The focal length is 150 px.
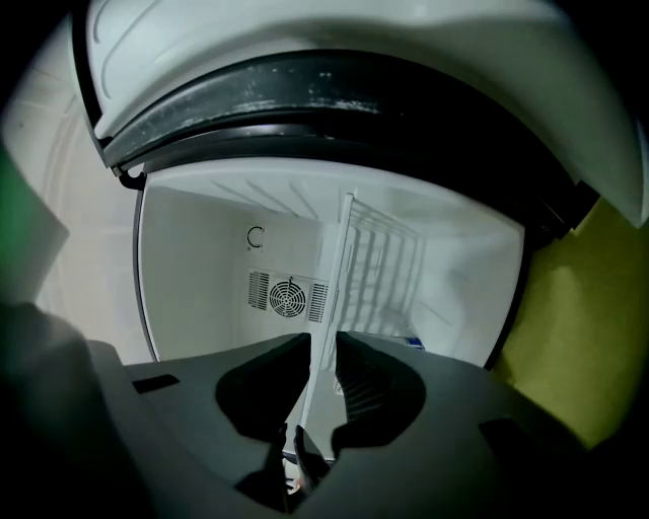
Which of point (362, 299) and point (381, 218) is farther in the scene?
point (362, 299)

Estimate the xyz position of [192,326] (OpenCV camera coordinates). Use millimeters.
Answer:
(-235, 128, 211)

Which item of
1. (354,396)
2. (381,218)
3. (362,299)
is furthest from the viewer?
(362,299)

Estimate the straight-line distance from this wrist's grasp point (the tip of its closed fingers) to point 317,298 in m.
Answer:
0.21

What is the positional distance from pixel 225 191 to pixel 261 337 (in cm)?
34.0

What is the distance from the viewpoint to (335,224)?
11.64 inches

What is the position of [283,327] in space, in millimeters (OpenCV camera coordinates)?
(-91, 168, 331)

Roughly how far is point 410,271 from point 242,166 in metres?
0.31

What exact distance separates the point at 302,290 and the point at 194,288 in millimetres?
206

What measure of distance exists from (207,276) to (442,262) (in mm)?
400

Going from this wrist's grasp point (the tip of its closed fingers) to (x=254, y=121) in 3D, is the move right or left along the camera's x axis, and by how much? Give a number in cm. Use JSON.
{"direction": "left", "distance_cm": 2.5}

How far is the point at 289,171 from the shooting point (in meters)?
0.10

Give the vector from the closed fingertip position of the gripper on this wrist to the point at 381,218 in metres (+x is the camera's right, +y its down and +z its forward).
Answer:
(0.080, -0.099, 0.073)

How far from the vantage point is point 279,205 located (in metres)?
0.20

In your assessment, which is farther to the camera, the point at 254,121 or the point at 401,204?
the point at 401,204

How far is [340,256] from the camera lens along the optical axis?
0.12 m

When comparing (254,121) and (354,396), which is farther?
(354,396)

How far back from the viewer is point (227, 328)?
1.042 feet

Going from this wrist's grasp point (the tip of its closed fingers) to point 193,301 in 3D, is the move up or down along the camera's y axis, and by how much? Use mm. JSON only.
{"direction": "down", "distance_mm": 27}

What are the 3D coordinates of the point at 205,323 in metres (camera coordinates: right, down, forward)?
(-0.233, 0.136, 0.246)

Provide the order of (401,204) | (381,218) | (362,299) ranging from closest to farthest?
(401,204)
(381,218)
(362,299)

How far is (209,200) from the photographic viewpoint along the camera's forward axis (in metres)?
0.20

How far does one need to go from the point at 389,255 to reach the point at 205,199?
34.0 centimetres

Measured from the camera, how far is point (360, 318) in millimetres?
308

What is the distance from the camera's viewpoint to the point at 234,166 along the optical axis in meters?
0.10

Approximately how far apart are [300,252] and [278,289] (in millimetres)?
95

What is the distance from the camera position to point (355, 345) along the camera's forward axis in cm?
8.6
